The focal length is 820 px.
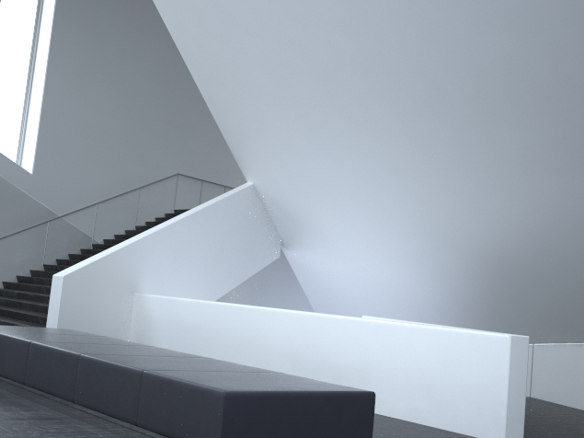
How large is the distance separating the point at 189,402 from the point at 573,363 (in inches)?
336

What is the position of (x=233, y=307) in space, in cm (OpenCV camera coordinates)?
(-87, 132, 1217)

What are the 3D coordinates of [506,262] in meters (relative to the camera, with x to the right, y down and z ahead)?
(3.28, 0.67, 12.49)

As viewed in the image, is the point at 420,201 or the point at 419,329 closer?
the point at 419,329

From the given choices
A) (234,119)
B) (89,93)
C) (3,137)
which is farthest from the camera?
(89,93)

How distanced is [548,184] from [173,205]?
15.8m

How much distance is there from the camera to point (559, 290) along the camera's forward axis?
11932mm

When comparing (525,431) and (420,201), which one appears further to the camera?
(420,201)

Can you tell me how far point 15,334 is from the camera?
904cm

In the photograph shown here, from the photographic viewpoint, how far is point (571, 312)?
12138mm

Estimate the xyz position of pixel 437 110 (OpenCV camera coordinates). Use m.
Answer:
(1.95, -1.45, 10.89)

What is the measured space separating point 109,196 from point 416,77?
44.6 ft

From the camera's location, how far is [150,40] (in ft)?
77.3

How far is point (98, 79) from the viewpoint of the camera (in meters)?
22.0

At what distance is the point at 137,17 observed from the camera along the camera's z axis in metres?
23.1

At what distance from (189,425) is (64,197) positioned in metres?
16.3

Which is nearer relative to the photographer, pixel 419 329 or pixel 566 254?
pixel 419 329

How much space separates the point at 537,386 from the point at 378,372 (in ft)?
16.4

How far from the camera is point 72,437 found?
21.3ft

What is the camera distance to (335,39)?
11448 millimetres

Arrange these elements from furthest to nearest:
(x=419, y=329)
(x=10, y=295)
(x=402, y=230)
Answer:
(x=10, y=295), (x=402, y=230), (x=419, y=329)

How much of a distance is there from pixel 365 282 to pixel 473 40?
884 centimetres

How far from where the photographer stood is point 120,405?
22.1 feet
